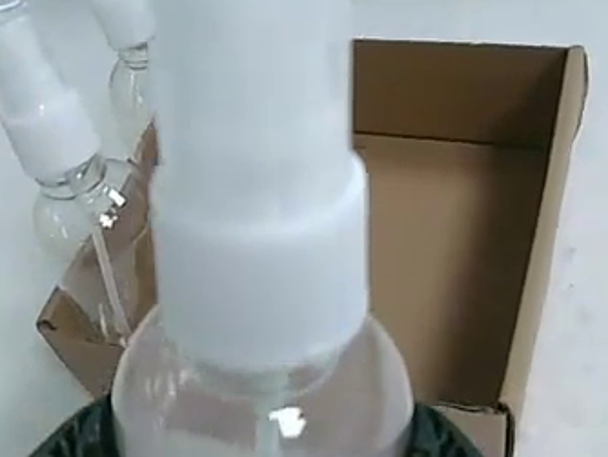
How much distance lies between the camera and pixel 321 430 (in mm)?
111

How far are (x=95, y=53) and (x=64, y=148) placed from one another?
0.848 ft

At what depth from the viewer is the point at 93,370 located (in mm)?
281

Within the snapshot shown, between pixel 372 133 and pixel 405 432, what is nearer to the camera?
pixel 405 432

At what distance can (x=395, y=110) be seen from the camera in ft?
1.153

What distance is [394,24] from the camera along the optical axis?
41.9 centimetres

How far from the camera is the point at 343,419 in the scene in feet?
0.369

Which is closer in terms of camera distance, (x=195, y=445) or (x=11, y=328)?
(x=195, y=445)

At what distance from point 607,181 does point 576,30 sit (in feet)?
0.306

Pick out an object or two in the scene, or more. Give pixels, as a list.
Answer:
- clear bottle [263, 416]

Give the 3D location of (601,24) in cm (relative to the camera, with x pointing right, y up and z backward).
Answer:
(13.5, 9.2, -39.2)

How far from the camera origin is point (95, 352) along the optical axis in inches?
10.62

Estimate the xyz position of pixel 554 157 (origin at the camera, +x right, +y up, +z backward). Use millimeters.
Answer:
(82, 23, -276)

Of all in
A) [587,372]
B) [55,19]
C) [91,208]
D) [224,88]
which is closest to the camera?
[224,88]

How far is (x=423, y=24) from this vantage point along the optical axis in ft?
1.361

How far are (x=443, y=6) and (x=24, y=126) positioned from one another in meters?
0.270

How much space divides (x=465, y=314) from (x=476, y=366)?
2.2cm

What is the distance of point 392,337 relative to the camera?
303mm
